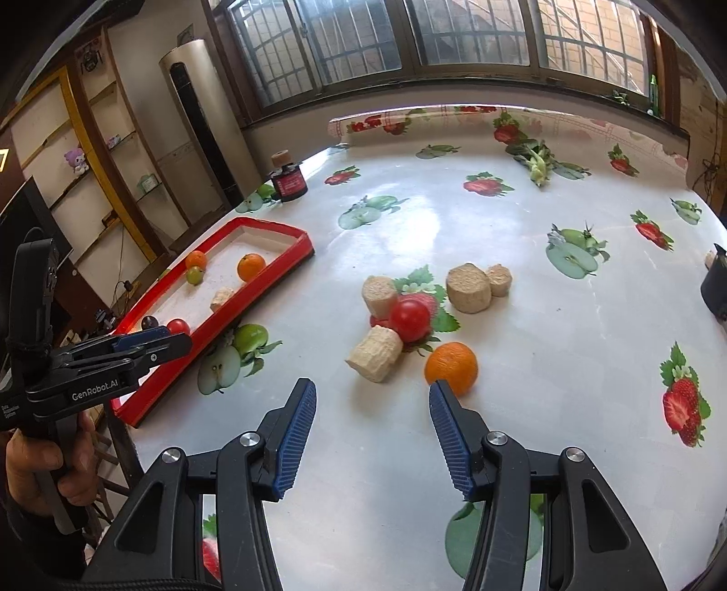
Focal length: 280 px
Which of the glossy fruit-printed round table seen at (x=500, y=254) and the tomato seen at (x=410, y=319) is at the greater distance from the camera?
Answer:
The glossy fruit-printed round table
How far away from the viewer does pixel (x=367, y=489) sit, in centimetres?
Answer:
14.9 cm
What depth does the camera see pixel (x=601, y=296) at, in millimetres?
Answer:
192 mm
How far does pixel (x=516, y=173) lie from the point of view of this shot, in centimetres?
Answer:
36.5 cm
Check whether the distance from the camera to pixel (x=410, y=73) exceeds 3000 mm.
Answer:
Nope
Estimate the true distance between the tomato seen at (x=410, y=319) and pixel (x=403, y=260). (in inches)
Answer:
3.9 in
